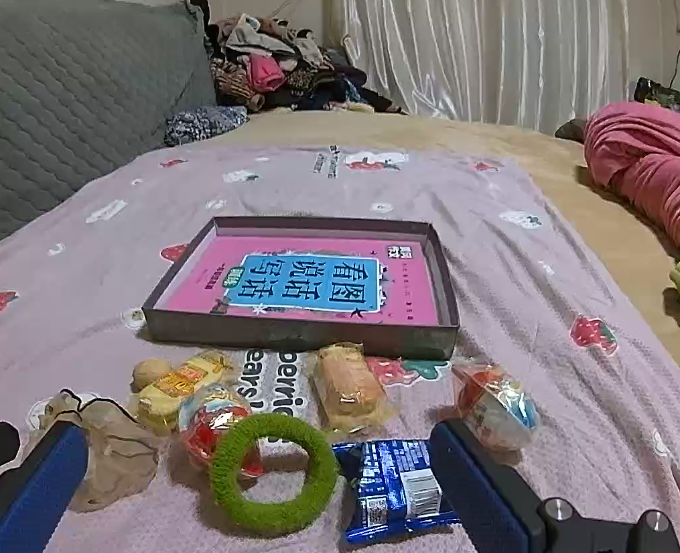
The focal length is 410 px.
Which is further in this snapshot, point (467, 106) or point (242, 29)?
point (467, 106)

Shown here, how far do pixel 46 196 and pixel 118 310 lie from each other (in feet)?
1.926

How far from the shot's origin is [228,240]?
552mm

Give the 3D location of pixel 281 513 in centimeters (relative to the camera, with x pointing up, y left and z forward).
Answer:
(-13.1, 2.8, 20.1)

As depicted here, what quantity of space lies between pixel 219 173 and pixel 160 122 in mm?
646

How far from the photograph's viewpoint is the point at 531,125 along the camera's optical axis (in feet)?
8.153

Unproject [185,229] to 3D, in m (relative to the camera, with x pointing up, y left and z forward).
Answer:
(0.072, 0.228, 0.582)

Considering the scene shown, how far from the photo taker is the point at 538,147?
1.236 meters

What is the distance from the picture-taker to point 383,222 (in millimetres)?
546

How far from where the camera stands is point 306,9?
231.4 centimetres

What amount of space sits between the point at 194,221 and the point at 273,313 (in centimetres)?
27.4

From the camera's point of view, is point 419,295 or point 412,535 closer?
point 412,535

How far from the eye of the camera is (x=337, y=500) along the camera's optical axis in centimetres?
22.5

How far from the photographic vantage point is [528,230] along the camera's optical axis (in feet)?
1.952

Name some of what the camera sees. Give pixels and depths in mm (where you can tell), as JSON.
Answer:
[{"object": "yellow snack pack", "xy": [181, 382], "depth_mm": 291}, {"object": "green hair ring", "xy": [273, 474]}, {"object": "red snack bag", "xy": [215, 419], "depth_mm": 229}, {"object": "cracker pack", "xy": [349, 389], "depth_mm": 274}, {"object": "shallow dark box", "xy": [299, 335], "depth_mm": 364}, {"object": "beige mesh scrunchie", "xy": [114, 456]}]

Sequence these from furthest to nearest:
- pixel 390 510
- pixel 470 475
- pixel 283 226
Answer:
1. pixel 283 226
2. pixel 390 510
3. pixel 470 475

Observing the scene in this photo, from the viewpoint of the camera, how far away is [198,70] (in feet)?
5.012

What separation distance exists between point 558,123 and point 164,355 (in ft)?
9.767
